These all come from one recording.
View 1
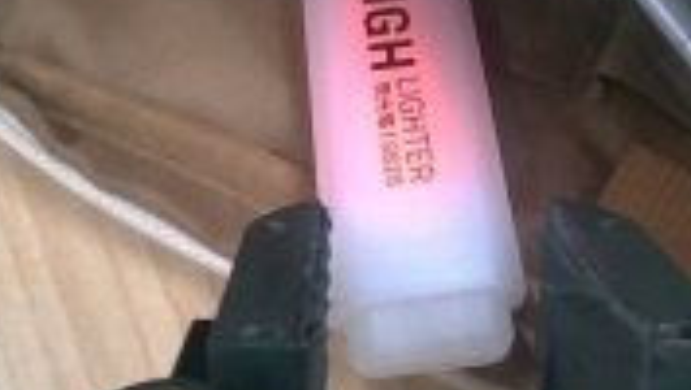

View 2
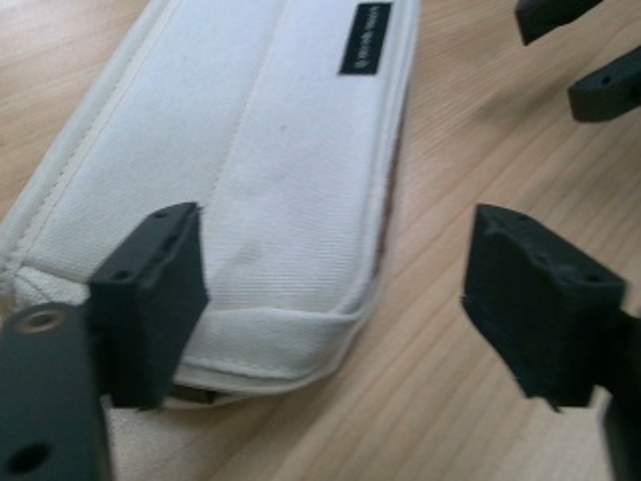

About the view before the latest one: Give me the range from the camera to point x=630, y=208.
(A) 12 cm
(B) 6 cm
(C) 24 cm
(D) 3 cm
A
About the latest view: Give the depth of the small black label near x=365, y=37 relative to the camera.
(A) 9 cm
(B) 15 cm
B
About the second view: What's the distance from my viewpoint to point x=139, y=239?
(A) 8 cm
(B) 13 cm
A
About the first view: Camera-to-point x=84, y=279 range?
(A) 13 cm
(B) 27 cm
A
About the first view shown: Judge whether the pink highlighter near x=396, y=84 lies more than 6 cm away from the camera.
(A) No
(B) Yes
B
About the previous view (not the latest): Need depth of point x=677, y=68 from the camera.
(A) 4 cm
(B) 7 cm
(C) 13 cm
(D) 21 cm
C
